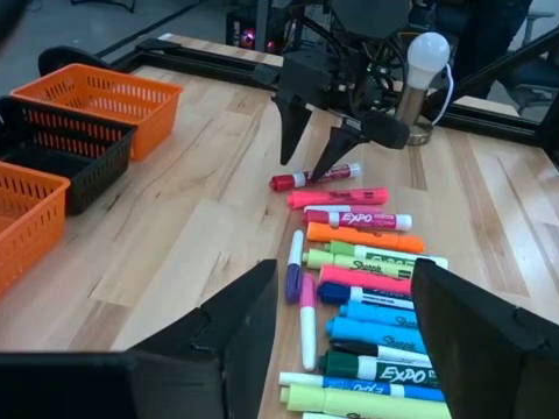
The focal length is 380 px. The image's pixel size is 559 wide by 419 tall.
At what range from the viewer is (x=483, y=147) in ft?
1.97

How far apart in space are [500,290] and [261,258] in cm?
24.0

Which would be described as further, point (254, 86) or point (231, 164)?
point (254, 86)

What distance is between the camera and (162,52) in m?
0.71

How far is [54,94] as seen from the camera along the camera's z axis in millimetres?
489

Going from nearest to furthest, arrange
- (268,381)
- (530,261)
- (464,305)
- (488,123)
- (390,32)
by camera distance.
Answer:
1. (464,305)
2. (268,381)
3. (390,32)
4. (530,261)
5. (488,123)

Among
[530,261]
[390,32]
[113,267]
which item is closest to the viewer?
[390,32]

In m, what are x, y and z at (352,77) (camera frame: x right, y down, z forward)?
(0.073, -0.132, 0.372)

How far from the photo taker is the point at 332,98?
15.47 inches

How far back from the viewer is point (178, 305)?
0.31 meters

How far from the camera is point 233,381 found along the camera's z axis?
2.58 inches

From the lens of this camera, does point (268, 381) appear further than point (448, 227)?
No

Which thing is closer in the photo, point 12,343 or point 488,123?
point 12,343

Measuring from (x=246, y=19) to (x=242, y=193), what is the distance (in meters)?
2.35

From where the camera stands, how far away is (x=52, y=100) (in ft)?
1.60

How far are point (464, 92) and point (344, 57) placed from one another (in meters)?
0.34

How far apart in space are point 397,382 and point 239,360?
23.8cm

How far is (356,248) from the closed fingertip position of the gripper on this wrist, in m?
0.26

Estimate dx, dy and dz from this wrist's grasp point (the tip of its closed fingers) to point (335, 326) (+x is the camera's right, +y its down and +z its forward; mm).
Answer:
(25, 72, 186)

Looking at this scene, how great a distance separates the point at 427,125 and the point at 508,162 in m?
0.14

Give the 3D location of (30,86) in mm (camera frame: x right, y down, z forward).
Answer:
(-282, -140, 455)

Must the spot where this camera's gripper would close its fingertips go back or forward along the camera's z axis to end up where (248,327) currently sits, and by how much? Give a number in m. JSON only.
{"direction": "back", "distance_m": 0.035}

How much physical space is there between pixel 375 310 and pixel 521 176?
1.297 ft

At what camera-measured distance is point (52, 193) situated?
31.6 centimetres

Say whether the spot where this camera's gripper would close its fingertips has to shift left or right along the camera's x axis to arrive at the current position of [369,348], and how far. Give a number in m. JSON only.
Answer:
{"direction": "right", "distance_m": 0.049}

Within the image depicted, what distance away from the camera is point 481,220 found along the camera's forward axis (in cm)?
44.5

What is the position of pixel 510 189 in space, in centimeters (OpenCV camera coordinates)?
(33.0, -2.9, 50.9)
